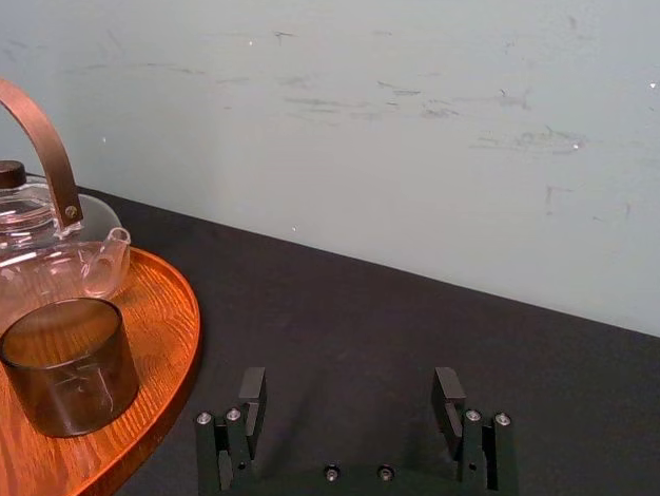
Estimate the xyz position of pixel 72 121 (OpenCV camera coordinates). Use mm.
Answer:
(-347, -170, 562)

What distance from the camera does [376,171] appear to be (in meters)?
0.42

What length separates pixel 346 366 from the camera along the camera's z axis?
321mm

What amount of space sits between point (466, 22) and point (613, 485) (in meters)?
0.34

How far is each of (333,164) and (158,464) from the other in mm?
305

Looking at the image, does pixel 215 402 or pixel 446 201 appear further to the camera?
pixel 446 201

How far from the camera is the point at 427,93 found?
14.41 inches

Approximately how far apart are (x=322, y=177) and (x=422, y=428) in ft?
0.88

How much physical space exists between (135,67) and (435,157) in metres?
0.36

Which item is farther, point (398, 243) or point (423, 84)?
point (398, 243)

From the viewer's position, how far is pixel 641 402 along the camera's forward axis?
0.30 m

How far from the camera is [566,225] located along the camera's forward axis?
36.6 centimetres

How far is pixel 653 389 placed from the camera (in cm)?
30.9

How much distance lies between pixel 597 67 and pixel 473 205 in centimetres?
14.2

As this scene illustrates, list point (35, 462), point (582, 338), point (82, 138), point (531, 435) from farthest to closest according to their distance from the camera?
1. point (82, 138)
2. point (582, 338)
3. point (531, 435)
4. point (35, 462)

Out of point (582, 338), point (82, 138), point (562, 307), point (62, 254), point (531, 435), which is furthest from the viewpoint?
point (82, 138)

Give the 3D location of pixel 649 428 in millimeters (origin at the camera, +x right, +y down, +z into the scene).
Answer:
(220, 125, 278)

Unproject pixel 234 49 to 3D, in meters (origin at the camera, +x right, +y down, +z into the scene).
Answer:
(-0.096, -0.200, 0.421)

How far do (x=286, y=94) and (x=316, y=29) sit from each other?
0.07 metres

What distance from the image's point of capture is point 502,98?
34.4 centimetres

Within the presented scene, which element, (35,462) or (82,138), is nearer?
(35,462)

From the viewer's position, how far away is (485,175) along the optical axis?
37.6 cm

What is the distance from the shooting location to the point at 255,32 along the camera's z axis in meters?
0.41
